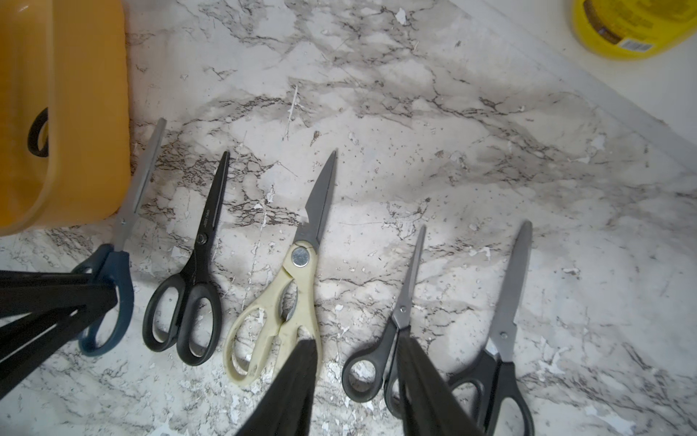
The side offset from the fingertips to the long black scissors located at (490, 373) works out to 10.1 cm to the right.
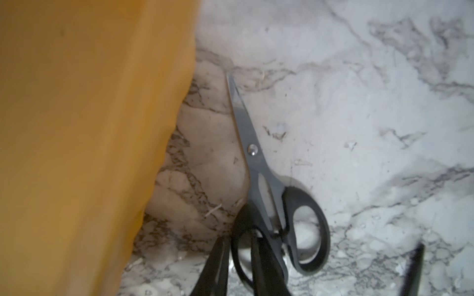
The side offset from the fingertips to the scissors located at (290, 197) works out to 3.0 cm to the right.
